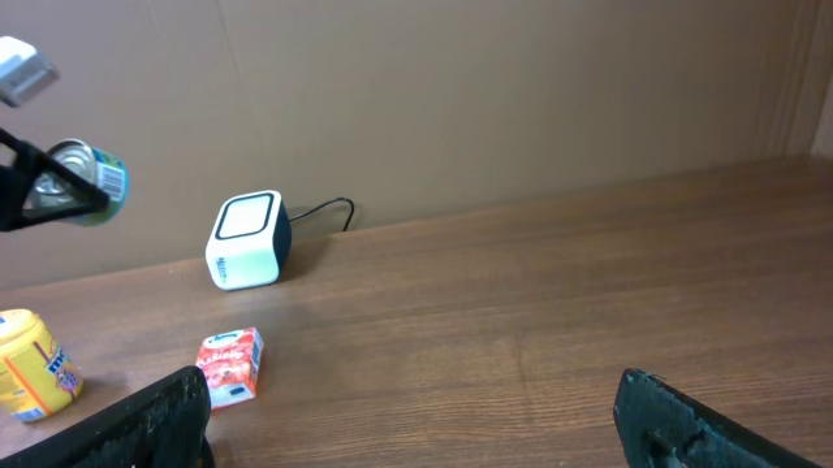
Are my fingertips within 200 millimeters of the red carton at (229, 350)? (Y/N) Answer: N
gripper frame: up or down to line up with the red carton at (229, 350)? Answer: Down
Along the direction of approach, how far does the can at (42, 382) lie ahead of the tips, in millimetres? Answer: About 212 millimeters
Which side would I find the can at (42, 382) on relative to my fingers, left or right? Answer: Left
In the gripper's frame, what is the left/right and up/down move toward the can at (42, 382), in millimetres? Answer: Left 335 millimeters, then down 208 millimeters
